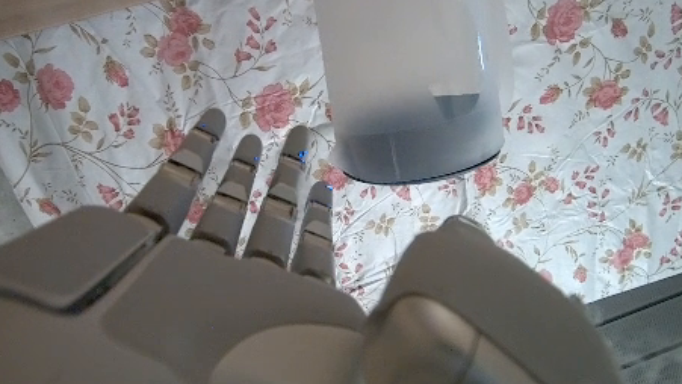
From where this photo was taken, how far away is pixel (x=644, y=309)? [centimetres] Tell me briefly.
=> Depth: 181.9 centimeters.
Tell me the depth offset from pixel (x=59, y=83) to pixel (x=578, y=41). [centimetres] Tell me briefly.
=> 24.3 centimeters more distance.
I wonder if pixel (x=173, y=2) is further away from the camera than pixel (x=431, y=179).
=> yes
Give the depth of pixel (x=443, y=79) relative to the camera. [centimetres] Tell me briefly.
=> 28.2 centimeters.
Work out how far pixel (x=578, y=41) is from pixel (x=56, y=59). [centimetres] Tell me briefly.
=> I'd say 97.7 centimeters.
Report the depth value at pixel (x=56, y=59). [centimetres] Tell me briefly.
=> Depth: 48.9 centimeters.
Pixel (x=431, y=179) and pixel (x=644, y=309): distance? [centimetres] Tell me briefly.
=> About 207.6 centimeters apart.
